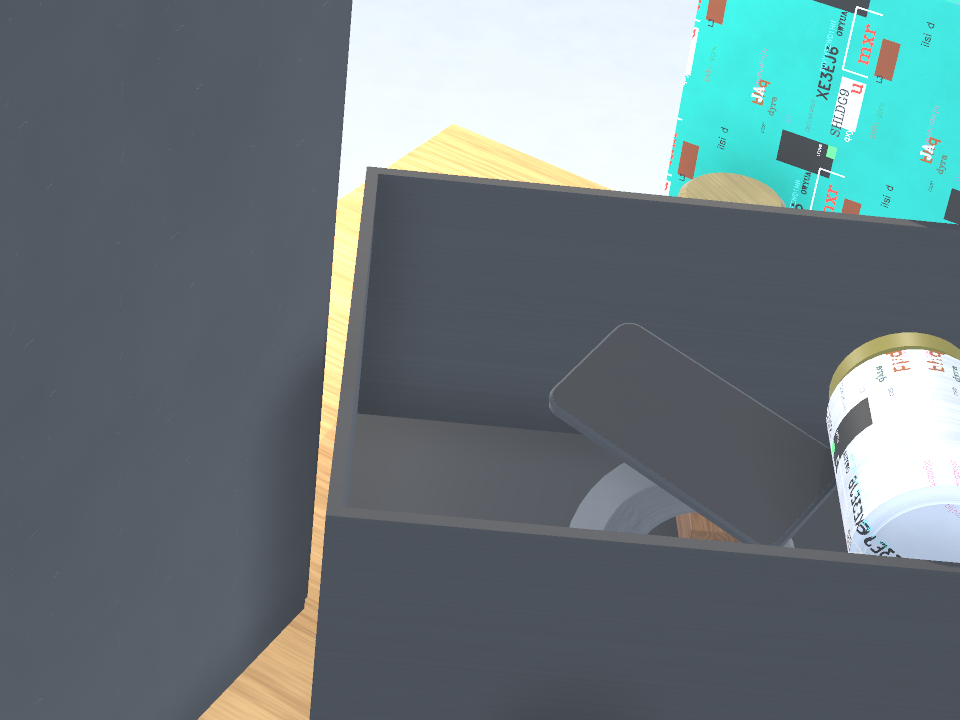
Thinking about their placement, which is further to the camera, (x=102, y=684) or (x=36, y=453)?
(x=102, y=684)

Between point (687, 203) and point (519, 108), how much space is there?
2.364m

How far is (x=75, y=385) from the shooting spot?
32.89 inches

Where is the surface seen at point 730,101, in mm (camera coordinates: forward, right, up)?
(1309, 154, 159)

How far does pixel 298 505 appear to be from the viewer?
1.077m

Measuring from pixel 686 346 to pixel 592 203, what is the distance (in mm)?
113

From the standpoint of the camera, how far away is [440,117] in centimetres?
347.0

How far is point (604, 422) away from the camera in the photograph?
109.8 centimetres

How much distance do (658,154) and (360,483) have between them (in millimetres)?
2292

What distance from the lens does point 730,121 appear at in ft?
4.316

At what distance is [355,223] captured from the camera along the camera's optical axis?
4.746 feet

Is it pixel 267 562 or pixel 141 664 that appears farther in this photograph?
pixel 267 562

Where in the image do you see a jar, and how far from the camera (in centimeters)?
(898,447), 99.0 centimeters

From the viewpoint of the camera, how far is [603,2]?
3874 mm

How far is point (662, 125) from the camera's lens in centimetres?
352.6

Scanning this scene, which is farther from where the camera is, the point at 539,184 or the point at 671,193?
the point at 671,193

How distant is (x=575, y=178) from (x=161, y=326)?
0.685 meters

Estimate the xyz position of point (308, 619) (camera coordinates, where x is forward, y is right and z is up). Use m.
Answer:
(1.127, -0.091, -0.137)
